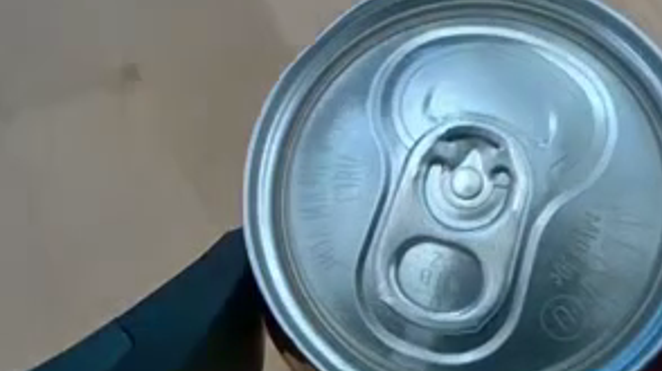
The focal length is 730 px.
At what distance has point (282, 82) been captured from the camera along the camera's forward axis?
0.304ft

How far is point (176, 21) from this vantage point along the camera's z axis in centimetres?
24.4

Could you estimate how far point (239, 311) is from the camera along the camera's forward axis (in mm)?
84

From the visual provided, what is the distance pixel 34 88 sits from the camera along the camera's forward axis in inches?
9.45

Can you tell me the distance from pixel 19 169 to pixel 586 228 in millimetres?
195

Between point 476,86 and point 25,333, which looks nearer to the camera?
point 476,86

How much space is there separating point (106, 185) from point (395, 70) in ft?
0.515

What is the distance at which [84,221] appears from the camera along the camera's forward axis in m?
0.223

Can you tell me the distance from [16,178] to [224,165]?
65mm

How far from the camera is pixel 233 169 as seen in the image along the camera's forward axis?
0.225 m

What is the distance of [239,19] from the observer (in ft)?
0.794

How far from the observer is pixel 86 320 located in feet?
0.701

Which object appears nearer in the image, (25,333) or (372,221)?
(372,221)

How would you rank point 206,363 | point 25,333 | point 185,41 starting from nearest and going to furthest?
1. point 206,363
2. point 25,333
3. point 185,41

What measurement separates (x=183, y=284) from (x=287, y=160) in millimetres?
19

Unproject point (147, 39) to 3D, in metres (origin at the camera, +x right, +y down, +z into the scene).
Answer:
(-0.061, -0.049, 0.242)

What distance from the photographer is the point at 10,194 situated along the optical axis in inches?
8.99

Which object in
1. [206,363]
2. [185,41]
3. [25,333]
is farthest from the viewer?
[185,41]

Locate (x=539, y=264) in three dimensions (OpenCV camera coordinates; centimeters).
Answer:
(2.3, 0.9, 8.1)

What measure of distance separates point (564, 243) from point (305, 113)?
3.5 cm

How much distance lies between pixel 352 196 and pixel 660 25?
183 millimetres

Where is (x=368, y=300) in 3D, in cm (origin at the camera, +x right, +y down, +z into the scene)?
(0.4, 1.3, 8.3)

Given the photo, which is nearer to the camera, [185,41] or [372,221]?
[372,221]
